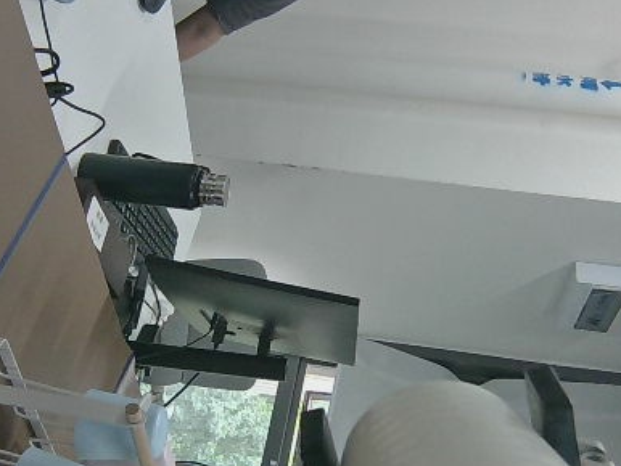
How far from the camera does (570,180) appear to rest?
96.32 inches

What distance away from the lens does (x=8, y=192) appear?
0.73 m

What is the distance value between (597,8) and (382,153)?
36.28 inches

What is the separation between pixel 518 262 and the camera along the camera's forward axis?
2665mm

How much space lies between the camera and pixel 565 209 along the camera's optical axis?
2.45 m

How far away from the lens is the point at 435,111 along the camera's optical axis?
2658 millimetres

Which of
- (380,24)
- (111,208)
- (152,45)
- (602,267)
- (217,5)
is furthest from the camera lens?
(380,24)

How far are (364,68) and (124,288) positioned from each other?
5.172ft

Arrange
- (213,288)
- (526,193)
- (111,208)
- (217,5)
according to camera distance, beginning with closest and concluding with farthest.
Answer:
(213,288) → (111,208) → (217,5) → (526,193)

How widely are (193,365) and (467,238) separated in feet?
5.06

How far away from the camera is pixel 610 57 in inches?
110.10

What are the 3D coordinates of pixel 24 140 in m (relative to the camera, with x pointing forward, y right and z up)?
(0.750, -0.287, 0.093)

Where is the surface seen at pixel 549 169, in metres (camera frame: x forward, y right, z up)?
(2.477, 0.772, 0.204)

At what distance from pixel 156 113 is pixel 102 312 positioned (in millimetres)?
567

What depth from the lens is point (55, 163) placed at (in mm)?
822

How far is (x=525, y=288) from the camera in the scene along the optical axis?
2762mm

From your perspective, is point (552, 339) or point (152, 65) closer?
point (152, 65)

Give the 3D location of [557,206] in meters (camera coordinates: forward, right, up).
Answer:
(2.447, 0.791, 0.083)

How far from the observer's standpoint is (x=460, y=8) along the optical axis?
2.76 meters

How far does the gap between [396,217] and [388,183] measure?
0.528 feet

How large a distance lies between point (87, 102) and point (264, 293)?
401 mm

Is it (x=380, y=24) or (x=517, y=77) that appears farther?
(x=380, y=24)

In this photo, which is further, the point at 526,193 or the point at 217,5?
the point at 526,193
